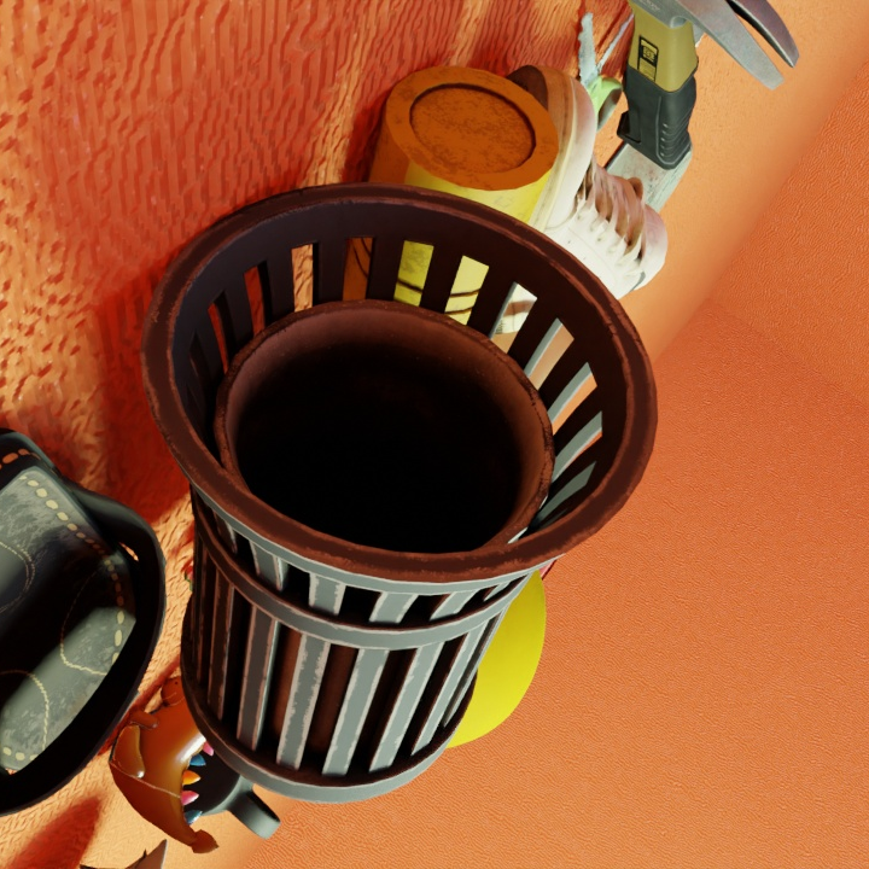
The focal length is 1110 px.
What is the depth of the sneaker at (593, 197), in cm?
58.2
